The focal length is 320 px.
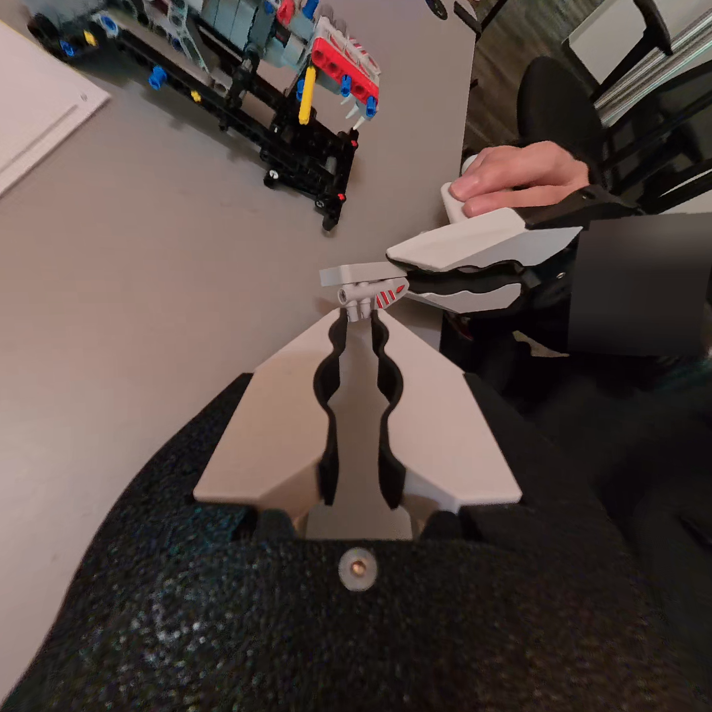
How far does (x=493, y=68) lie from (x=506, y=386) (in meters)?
2.758

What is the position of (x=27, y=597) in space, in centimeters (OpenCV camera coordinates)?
(-11.7, 8.5, 12.0)

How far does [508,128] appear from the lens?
1.992m

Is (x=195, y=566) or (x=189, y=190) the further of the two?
(x=189, y=190)

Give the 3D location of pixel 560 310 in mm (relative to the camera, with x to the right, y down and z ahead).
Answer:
(155, -35, 241)

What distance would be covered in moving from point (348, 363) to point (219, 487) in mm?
141

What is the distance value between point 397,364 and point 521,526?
0.053 m

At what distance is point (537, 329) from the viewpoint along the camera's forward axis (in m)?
0.274

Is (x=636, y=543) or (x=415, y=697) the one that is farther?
(x=636, y=543)

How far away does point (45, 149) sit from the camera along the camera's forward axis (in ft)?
0.483

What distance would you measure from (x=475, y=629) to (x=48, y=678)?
0.057m

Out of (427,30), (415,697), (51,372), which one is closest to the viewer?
(415,697)

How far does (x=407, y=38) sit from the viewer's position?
31.4 centimetres

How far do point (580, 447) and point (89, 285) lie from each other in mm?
292

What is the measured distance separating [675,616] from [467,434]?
0.202 m

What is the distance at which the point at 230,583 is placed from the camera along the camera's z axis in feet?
0.163

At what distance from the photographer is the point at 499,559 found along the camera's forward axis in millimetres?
52

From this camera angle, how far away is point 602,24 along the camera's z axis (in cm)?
263.7

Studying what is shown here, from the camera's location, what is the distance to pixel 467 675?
41 millimetres

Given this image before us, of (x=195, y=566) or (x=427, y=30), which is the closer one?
(x=195, y=566)

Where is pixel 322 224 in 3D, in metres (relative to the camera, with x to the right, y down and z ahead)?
(-0.021, -0.085, 0.204)

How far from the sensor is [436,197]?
0.284 meters

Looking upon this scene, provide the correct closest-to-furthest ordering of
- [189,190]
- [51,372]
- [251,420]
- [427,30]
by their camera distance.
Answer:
[251,420] < [51,372] < [189,190] < [427,30]
